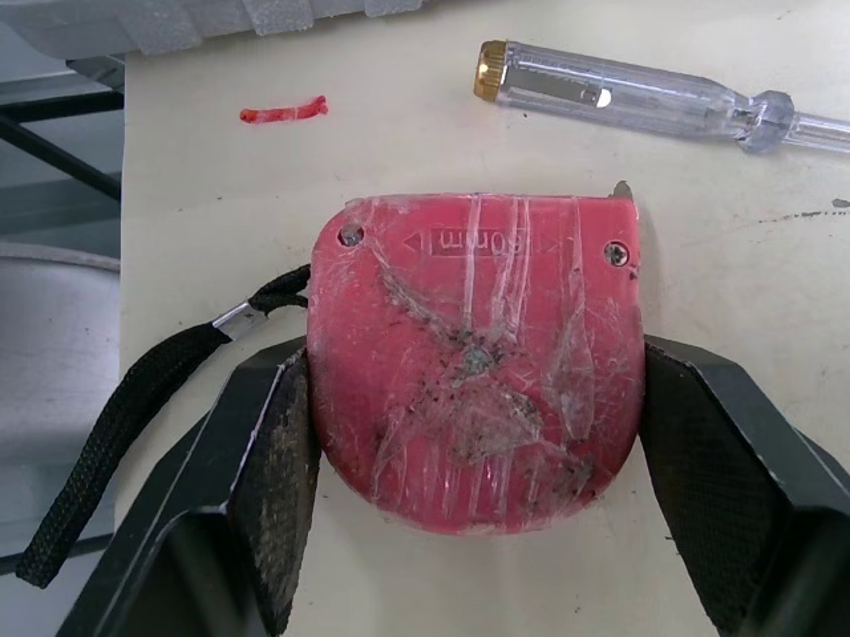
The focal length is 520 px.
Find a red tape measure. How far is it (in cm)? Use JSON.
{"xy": [474, 400], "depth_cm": 8.3}
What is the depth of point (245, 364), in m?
0.080
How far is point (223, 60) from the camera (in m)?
0.135
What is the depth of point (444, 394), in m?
0.083
